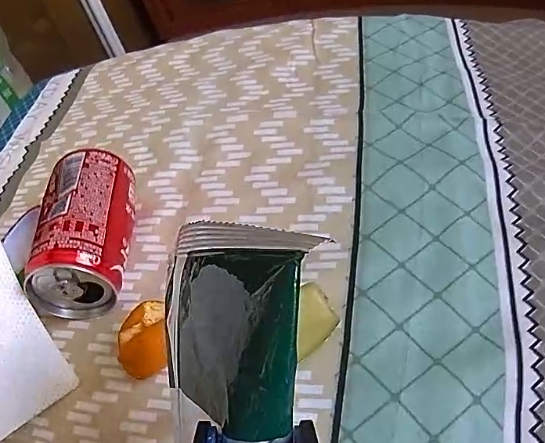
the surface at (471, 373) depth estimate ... 20 cm.
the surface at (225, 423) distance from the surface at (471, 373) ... 14 cm.
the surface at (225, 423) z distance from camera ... 11 cm.
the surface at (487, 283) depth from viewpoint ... 23 cm.
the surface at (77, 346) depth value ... 26 cm.
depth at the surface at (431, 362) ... 21 cm.
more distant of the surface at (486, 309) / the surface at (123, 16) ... The surface at (123, 16).
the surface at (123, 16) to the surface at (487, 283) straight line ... 133 cm.
